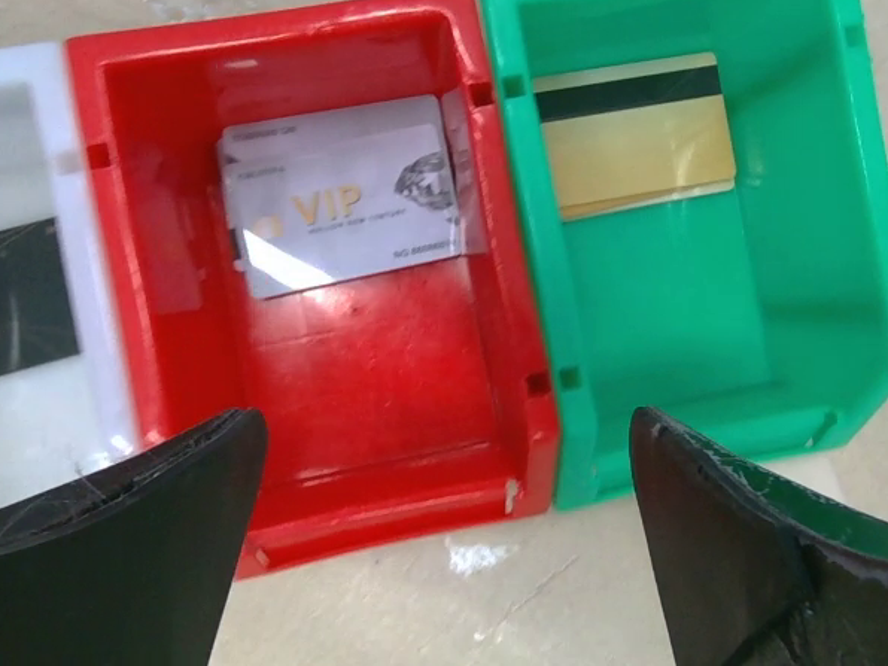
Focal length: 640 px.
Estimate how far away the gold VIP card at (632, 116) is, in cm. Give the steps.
Physical size ≈ 5.7 cm
Edge pixels: (623, 67), (648, 203)
Size in the image = √((648 − 623)² + (203 − 67)²) = 138 px
Distance from the camera = focal length × physical size / size in the image = 640 × 5.7 / 138 = 26.4 cm
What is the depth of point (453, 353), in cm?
26.7
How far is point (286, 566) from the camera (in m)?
0.229
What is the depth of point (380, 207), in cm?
25.3
